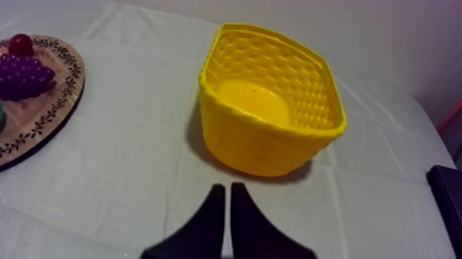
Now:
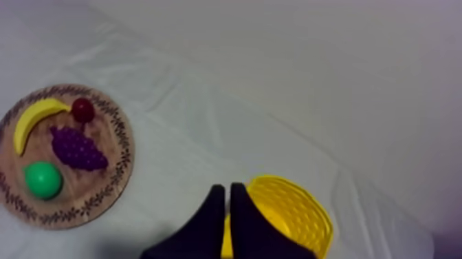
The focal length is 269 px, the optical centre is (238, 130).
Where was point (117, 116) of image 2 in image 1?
[58, 45]
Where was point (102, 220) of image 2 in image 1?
[60, 138]
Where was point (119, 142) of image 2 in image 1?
[65, 62]
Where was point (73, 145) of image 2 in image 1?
[14, 65]
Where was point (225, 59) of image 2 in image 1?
out of view
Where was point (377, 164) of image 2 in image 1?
[331, 35]
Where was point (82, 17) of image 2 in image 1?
[2, 2]
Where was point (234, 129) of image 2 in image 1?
[180, 34]
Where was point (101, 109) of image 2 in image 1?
[40, 46]
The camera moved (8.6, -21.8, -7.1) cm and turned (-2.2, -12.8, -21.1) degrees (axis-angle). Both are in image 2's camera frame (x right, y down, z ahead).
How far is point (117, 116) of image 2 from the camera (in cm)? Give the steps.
In image 1: (58, 45)
Lens distortion: too large to triangulate
Estimated depth ≈ 48.0 cm
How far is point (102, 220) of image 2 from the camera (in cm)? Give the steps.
In image 1: (60, 138)
Lens distortion: too large to triangulate
Estimated depth ≈ 38.5 cm
